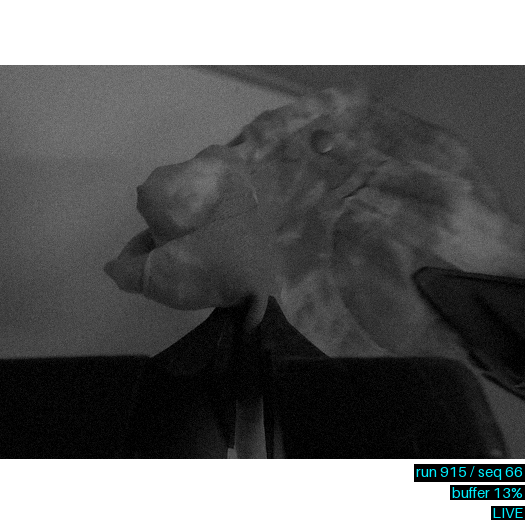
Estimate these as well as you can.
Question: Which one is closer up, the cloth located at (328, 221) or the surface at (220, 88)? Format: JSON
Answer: {"value": "cloth located at (328, 221)"}

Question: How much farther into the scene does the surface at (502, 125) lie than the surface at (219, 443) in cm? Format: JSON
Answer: {"value_cm": 42.5}

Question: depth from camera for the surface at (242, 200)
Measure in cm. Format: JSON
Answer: {"value_cm": 12.3}

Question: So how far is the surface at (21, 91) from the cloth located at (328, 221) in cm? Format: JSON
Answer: {"value_cm": 34.7}

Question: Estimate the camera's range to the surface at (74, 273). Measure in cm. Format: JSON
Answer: {"value_cm": 30.8}

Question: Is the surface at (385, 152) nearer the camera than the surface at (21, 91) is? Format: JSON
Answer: {"value": true}

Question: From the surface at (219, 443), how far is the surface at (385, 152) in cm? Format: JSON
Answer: {"value_cm": 19.2}

